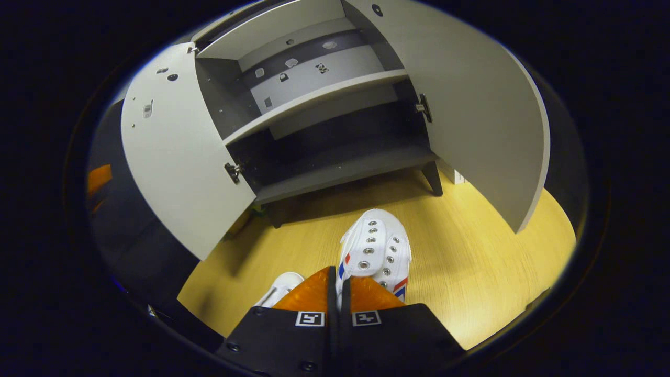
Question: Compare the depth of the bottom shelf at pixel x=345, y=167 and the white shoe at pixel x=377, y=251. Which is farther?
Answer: bottom shelf

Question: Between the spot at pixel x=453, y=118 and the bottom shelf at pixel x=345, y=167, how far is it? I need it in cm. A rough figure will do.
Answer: 26

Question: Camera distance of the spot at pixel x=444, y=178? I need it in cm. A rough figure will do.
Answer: 40

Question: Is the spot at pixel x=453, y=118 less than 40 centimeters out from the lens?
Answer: yes

